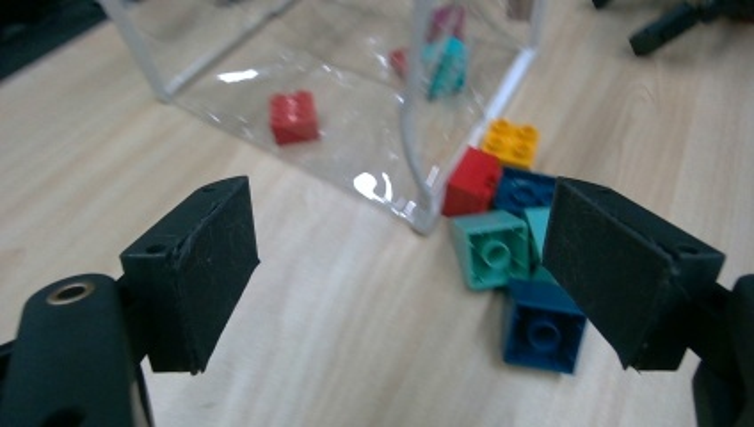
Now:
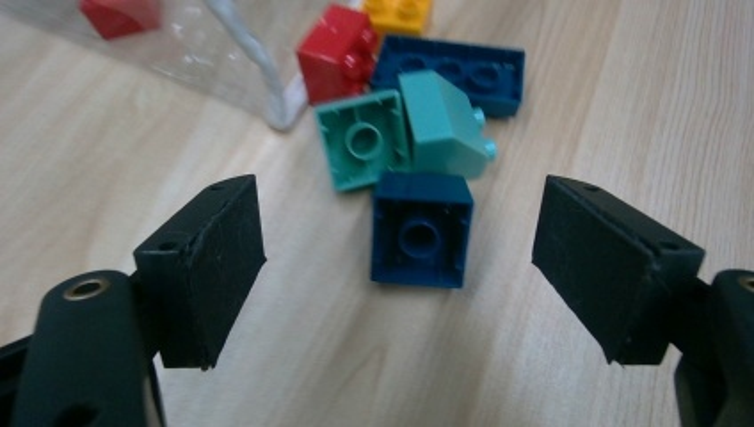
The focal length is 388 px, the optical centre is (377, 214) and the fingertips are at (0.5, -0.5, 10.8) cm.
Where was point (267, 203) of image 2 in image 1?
[415, 291]
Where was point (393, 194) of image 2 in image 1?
[529, 303]
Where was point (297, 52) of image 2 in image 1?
[447, 183]
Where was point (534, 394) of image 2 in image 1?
out of view
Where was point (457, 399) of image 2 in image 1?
out of view
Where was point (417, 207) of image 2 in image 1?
[544, 313]
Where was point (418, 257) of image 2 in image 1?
[542, 349]
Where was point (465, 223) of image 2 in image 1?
[580, 328]
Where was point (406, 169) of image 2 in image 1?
[524, 277]
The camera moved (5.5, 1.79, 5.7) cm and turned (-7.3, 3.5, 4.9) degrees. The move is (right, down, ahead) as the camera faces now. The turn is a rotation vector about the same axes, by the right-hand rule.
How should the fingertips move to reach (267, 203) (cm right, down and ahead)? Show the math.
Match in image 1: (415, 291)
Lens distortion: small
With the camera's turn undone = (415, 291) rotated by (7.3, -3.5, -4.9) degrees = (395, 238)
Shift in x = 395 - 267 = 128 px
Pixels from centre = 395 - 377 = 18 px
Depth = (focal length · move right - pixels from centre · move ahead) / shift = (388 · 5.5 - 18 · 5.7) / 128 = (2134 - 102.6) / 128 = 2031.4 / 128 = 15.9 cm
Right of the camera = (x - centre x) · depth / focal length = (267 - 377) · 15.9 / 388 = -4.5 cm
Down from the camera = (y - centre y) · depth / focal length = (203 - 214) · 15.9 / 388 = -0.5 cm
From the fingertips = (right, down, depth) - fingertips = (-4.5, -0.5, 15.9) - (0.5, -0.5, 10.8) = (-5.0, 0.0, 5.1) cm
Between the fingers? no
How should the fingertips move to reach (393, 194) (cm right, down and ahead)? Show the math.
Match in image 1: (529, 303)
Lens distortion: small
With the camera's turn undone = (529, 303) rotated by (7.3, -3.5, -4.9) degrees = (504, 239)
Shift in x = 504 - 393 = 111 px
Pixels from centre = 504 - 377 = 127 px
Depth = (focal length · move right - pixels from centre · move ahead) / shift = (388 · 5.5 - 127 · 5.7) / 111 = (2134 - 723.9) / 111 = 1410.1 / 111 = 12.7 cm
Right of the camera = (x - centre x) · depth / focal length = (393 - 377) · 12.7 / 388 = 0.5 cm
Down from the camera = (y - centre y) · depth / focal length = (194 - 214) · 12.7 / 388 = -0.7 cm
From the fingertips = (right, down, depth) - fingertips = (0.5, -0.7, 12.7) - (0.5, -0.5, 10.8) = (0.0, -0.2, 1.9) cm
Between the fingers? no
